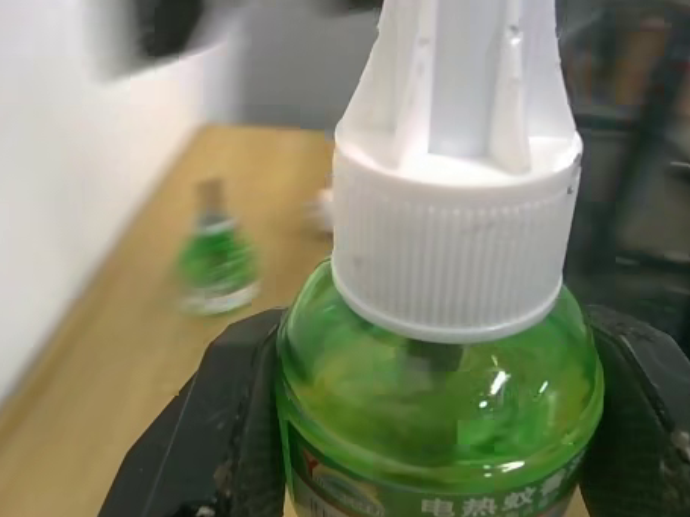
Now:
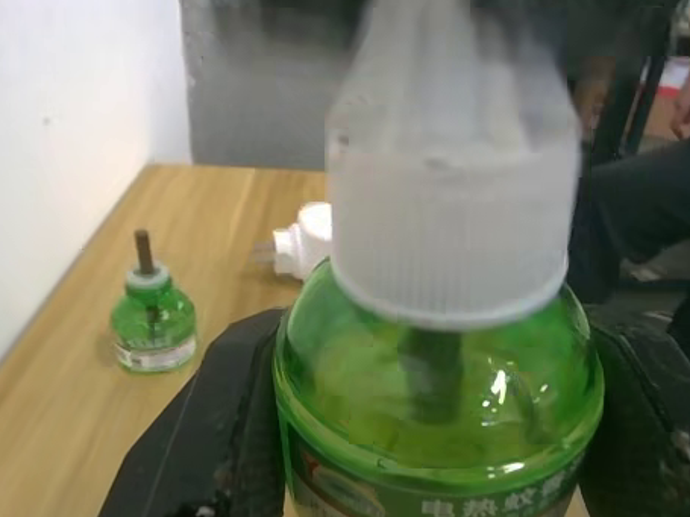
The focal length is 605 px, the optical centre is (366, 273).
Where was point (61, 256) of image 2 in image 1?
[128, 206]
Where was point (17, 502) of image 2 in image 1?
[99, 419]
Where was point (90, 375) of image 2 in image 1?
[157, 313]
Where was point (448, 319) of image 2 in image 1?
moved
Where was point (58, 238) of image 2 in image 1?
[126, 188]
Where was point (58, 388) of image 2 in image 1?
[129, 324]
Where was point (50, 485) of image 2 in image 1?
[127, 407]
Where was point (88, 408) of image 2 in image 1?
[157, 342]
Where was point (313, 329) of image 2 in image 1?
on the gripper
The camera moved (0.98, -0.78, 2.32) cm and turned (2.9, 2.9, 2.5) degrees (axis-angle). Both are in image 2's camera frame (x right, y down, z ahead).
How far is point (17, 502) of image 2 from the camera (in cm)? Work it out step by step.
Match in image 1: (99, 419)
Lens distortion: small
Without the rotation = (99, 419) rotated by (-2.9, -2.9, -2.5) degrees = (65, 469)
Parallax in x = 65 - 17 = 48 px
Pixels from centre = 65 - 366 = -301 px
Depth = (focal length × move right - pixels from centre × move ahead) / parallax = (605 × 0.98 - (-301) × 2.32) / 48 = (592.9 - (-698.32)) / 48 = 1291.22 / 48 = 26.9 cm
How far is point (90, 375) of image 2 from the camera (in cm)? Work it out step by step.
Match in image 1: (157, 313)
Lens distortion: small
Without the rotation = (157, 313) rotated by (-2.9, -2.9, -2.5) degrees = (124, 355)
Parallax in x = 124 - 90 = 34 px
Pixels from centre = 124 - 366 = -242 px
Depth = (focal length × move right - pixels from centre × move ahead) / parallax = (605 × 0.98 - (-242) × 2.32) / 34 = (592.9 - (-561.44)) / 34 = 1154.34 / 34 = 34.0 cm
